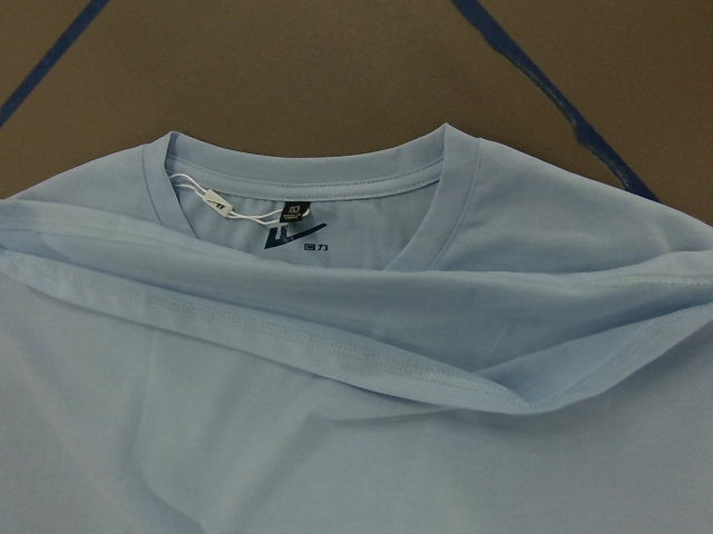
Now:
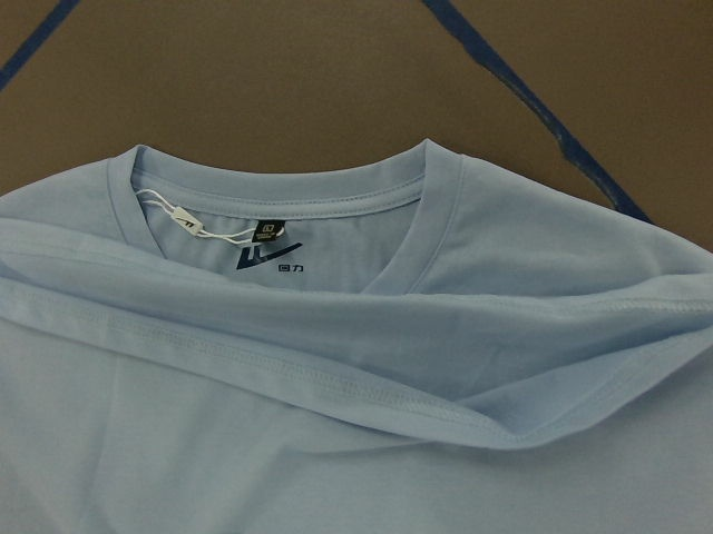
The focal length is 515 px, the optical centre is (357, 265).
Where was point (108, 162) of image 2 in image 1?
[143, 148]
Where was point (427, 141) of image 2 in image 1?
[445, 126]
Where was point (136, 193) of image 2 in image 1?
[170, 177]
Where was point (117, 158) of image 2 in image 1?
[152, 144]
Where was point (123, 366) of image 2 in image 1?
[159, 340]
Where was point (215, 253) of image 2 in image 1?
[244, 233]
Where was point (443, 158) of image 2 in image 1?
[461, 142]
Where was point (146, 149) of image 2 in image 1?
[178, 135]
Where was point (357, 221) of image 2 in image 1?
[378, 203]
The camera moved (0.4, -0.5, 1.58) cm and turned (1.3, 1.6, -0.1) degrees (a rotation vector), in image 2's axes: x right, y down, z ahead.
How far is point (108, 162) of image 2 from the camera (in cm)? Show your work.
Match in image 1: (143, 148)
Lens distortion: small
With the camera's turn undone = (143, 148) rotated by (-1.3, -1.6, 0.1) degrees = (127, 159)
Parallax in x = 127 - 108 = 19 px
Pixels from centre = 127 - 357 = -230 px
Depth = (focal length × move right - pixels from centre × move ahead) / parallax = (515 × 0.4 - (-230) × 1.58) / 19 = (206 - (-363.4)) / 19 = 569.4 / 19 = 30.0 cm
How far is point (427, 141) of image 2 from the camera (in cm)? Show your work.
Match in image 1: (445, 126)
Lens distortion: small
With the camera's turn undone = (445, 126) rotated by (-1.3, -1.6, 0.1) degrees = (430, 139)
Parallax in x = 430 - 427 = 3 px, too small to triangulate
Depth by eye ≈ 25.6 cm
